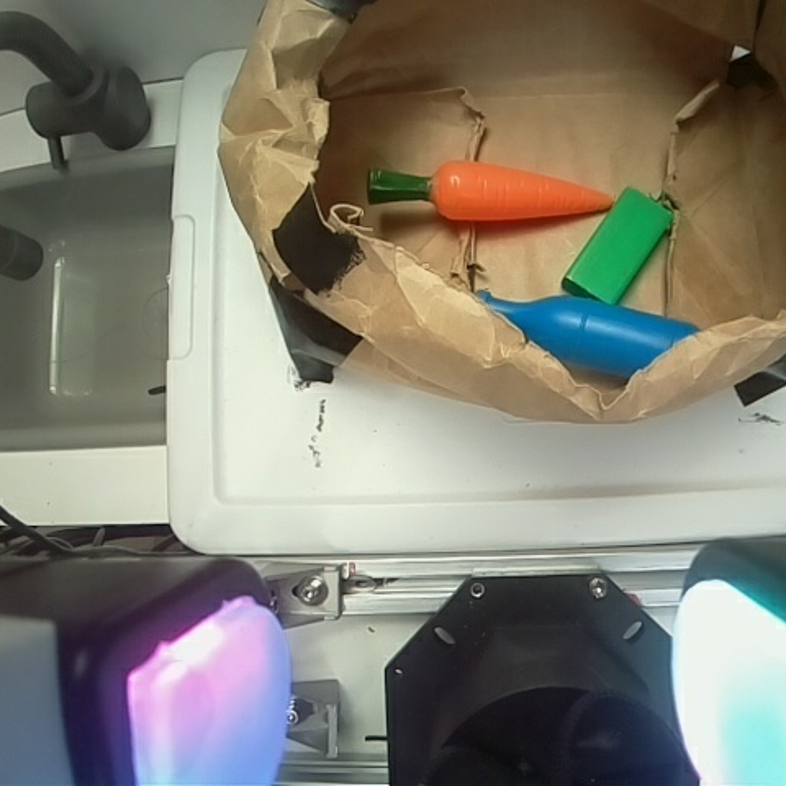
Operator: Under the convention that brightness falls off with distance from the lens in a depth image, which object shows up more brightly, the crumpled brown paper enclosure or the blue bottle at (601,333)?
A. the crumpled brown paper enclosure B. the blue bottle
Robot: A. the crumpled brown paper enclosure
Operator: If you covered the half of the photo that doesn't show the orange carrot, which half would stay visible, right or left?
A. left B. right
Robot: B. right
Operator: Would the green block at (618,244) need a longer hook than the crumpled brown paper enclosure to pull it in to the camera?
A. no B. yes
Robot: B. yes
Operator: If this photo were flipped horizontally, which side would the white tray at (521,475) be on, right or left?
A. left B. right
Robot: A. left
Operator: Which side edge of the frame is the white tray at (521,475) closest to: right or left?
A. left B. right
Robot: B. right
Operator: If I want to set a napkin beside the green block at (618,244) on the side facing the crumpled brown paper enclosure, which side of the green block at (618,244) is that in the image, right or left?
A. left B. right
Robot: A. left
